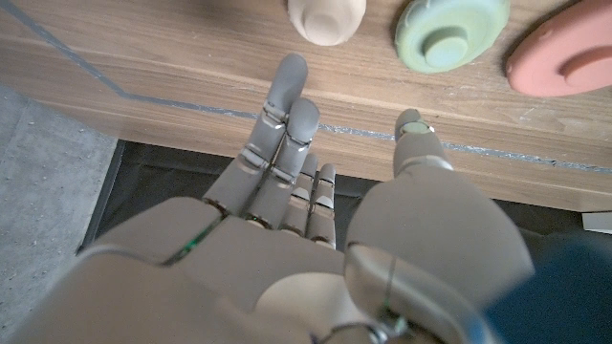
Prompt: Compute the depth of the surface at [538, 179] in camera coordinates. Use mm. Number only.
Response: 404

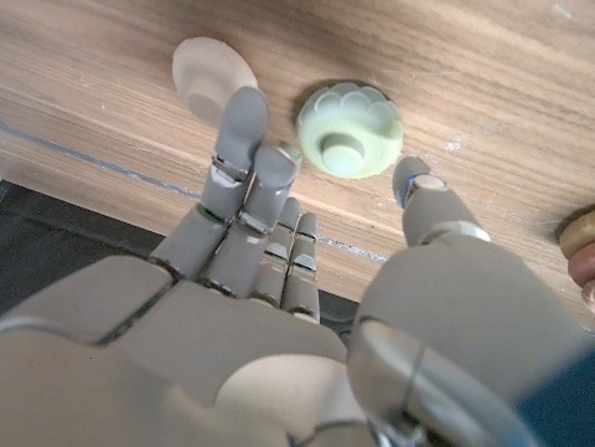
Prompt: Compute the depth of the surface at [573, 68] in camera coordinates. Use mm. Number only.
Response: 122

